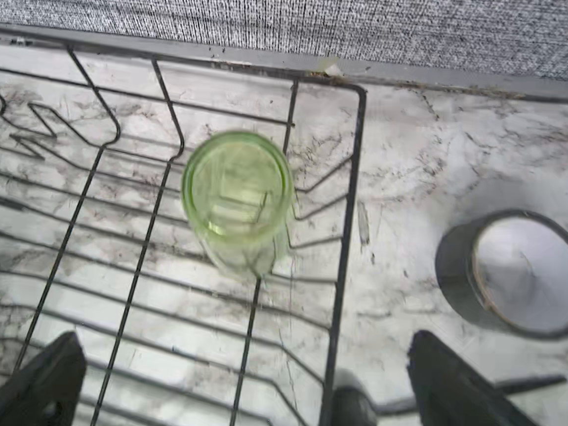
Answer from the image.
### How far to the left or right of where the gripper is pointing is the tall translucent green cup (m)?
To be in line with the tall translucent green cup, the fingertips should slide 0.006 m to the left.

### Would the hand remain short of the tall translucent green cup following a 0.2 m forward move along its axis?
No.

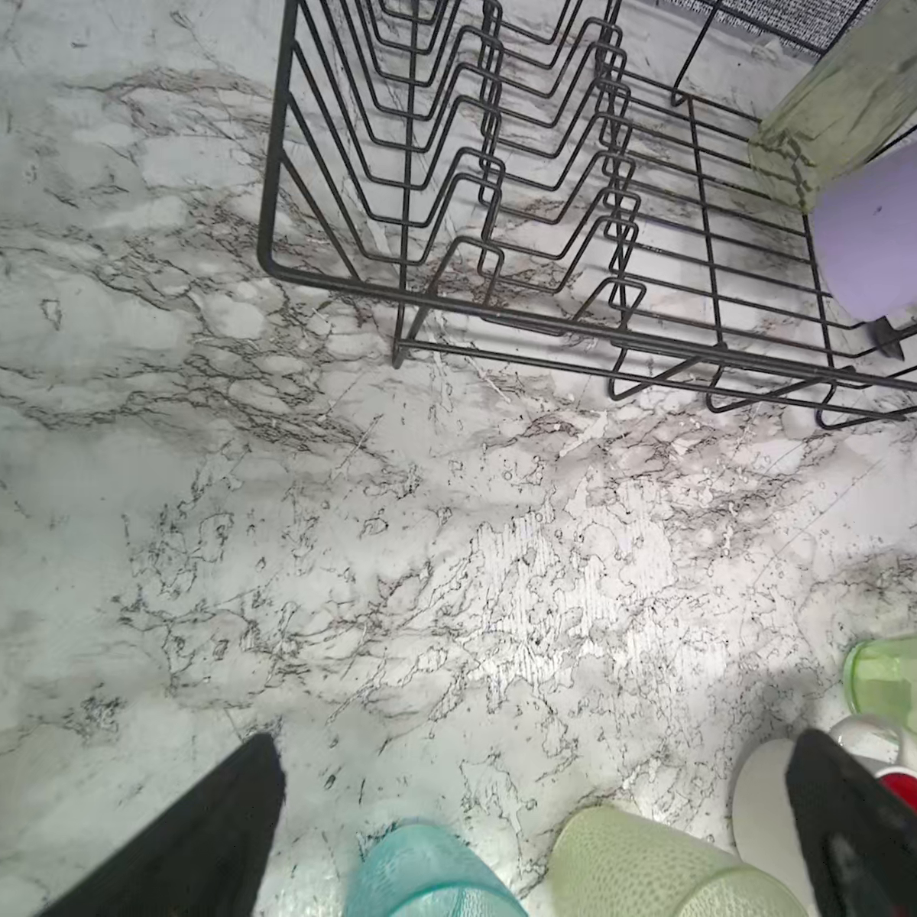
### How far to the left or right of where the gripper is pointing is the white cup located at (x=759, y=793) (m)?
To be in line with the white cup located at (x=759, y=793), the fingertips should slide 0.137 m to the right.

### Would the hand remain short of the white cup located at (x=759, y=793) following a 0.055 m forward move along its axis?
Yes.

